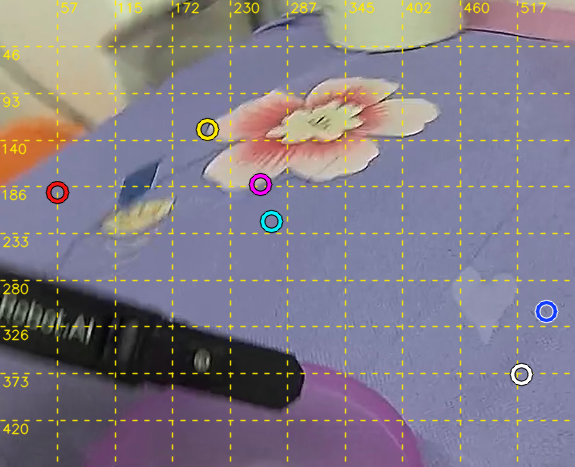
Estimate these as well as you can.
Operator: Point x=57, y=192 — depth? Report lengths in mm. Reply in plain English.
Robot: Somewhere near 481 mm.
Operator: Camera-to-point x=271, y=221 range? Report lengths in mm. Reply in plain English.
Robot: Somewhere near 374 mm.
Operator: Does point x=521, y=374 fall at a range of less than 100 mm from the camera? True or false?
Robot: false
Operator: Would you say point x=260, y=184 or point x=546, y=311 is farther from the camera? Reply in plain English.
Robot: Farther: point x=260, y=184
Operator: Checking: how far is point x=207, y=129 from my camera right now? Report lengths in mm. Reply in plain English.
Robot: Approximately 502 mm.
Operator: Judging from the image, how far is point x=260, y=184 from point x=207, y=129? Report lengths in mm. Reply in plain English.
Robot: Roughly 112 mm.
